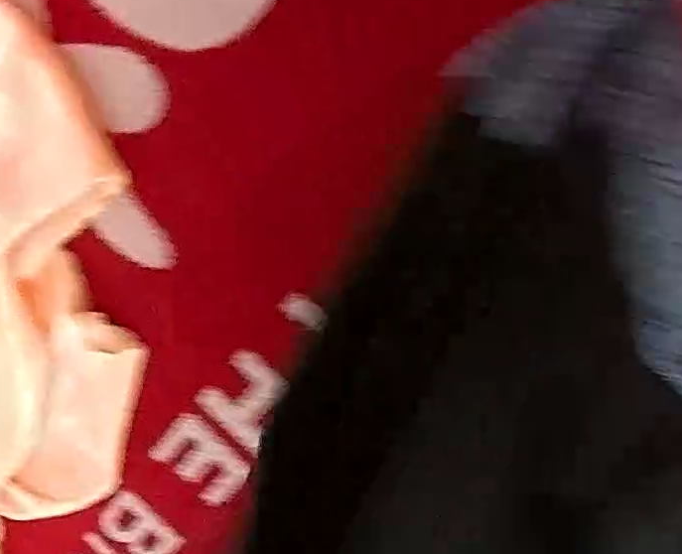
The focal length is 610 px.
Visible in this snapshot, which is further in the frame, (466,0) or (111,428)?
(111,428)

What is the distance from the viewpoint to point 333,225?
213 mm

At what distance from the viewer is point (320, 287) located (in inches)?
8.53

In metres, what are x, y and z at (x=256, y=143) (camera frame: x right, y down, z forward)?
(-0.031, -0.048, 0.217)

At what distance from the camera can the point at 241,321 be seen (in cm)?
22.6

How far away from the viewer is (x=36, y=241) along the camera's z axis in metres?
0.238

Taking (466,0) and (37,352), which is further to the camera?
(37,352)

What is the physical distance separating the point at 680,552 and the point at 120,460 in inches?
9.11

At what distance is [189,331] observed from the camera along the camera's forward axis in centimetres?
23.2

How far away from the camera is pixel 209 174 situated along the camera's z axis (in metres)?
0.223

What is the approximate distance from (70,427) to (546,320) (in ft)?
0.686

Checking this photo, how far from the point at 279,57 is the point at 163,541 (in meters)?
0.211

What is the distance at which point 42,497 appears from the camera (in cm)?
26.7

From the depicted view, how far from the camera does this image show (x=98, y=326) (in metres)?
0.241

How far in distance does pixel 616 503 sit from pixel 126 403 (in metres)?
0.195

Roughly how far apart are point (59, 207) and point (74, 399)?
8.4 cm

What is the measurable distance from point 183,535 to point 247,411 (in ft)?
0.247

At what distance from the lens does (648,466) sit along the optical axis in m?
0.173

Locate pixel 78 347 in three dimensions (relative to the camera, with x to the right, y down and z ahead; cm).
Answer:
(-11.3, 2.7, 24.5)

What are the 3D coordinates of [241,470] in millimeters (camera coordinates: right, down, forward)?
(-41, 76, 235)
